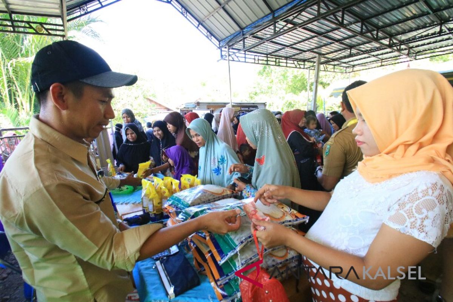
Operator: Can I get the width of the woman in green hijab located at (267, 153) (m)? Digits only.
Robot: 0.47
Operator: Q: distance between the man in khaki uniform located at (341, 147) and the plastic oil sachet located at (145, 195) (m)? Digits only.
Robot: 1.16
